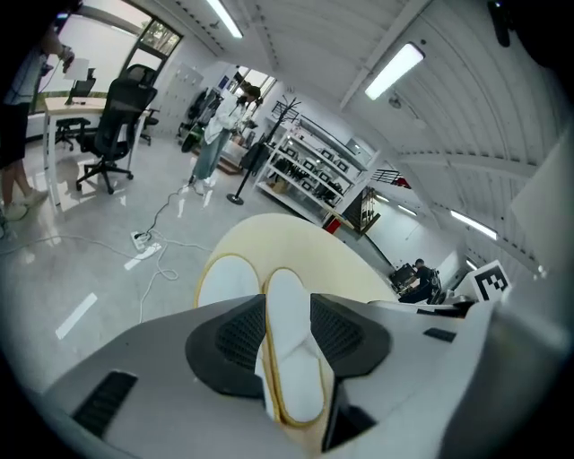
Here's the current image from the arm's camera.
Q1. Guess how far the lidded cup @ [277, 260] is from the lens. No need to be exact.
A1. not in this picture

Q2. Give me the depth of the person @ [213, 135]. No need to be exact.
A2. ~1.4 metres

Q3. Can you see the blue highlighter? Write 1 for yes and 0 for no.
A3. 0

